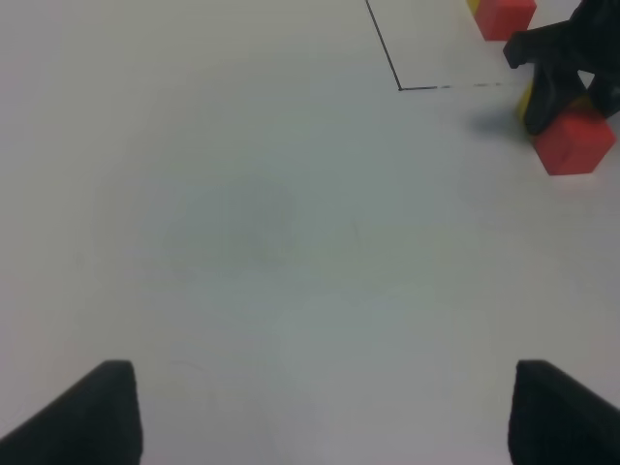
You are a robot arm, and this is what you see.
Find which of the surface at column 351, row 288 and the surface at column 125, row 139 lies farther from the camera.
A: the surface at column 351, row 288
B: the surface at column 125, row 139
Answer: B
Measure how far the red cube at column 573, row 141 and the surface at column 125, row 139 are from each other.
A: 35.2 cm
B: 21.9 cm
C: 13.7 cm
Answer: A
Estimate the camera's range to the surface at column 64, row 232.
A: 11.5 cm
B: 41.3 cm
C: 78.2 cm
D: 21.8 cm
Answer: B
